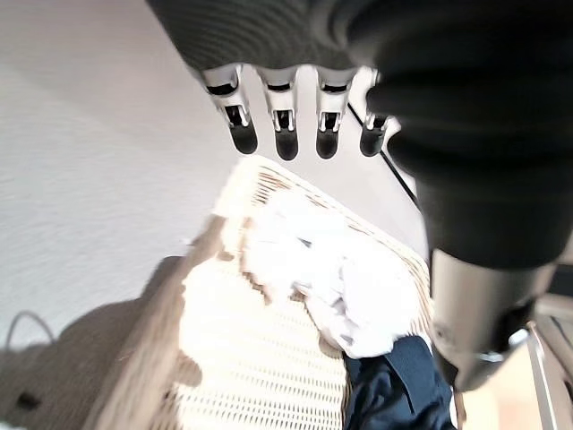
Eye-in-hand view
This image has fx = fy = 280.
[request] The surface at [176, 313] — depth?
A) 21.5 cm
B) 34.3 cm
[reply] A) 21.5 cm
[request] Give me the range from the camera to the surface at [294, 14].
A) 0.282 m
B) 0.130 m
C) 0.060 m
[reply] C) 0.060 m
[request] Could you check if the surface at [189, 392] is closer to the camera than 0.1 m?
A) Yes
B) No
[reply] B) No
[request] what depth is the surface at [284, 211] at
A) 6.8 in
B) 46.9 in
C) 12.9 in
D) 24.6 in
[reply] C) 12.9 in
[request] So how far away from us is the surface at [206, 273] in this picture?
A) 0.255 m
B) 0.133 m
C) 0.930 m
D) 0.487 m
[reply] A) 0.255 m
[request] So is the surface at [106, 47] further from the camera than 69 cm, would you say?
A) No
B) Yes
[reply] A) No
